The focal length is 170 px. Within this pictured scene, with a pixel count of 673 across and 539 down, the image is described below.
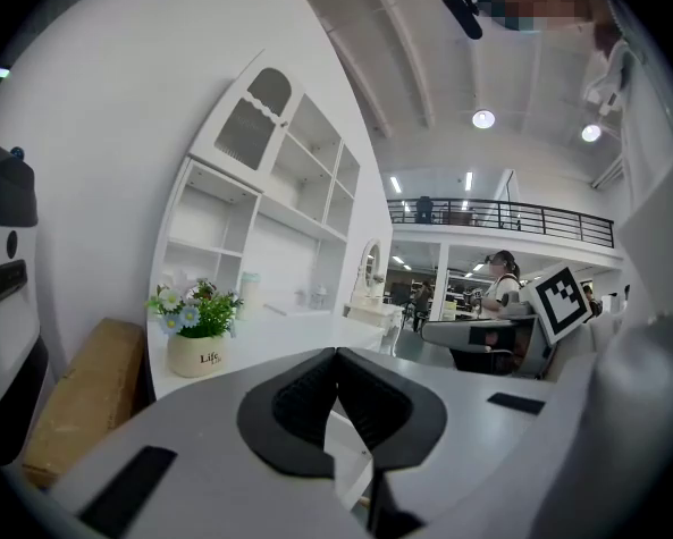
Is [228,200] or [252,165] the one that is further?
[228,200]

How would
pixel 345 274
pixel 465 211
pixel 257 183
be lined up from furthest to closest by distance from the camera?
pixel 465 211 → pixel 345 274 → pixel 257 183

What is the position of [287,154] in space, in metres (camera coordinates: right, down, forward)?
(-0.259, -0.608, 0.786)

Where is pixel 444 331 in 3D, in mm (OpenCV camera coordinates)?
(121, 71, 168)

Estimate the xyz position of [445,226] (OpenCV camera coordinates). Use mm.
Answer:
(2839, -1117, 3953)

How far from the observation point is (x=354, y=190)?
118.9cm

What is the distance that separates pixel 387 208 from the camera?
8.394 feet

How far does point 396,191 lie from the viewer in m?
4.821

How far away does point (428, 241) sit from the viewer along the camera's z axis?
13.576 ft

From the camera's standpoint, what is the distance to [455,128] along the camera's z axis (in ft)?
11.578

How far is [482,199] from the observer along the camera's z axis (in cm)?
394.1

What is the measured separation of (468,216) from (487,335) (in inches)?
210.55

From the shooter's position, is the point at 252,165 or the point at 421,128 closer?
the point at 252,165

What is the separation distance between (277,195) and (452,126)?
5916 mm

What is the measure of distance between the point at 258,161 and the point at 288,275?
27.92 inches

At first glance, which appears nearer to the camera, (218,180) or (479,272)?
(218,180)

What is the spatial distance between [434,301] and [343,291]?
3.236 m

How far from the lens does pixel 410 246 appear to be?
15.019 feet

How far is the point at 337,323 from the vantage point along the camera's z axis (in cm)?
91.2

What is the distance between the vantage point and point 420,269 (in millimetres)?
4705

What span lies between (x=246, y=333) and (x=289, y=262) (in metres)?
0.632

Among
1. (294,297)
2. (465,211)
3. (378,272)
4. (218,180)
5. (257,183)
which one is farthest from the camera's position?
(465,211)

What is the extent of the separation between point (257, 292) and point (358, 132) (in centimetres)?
191.7
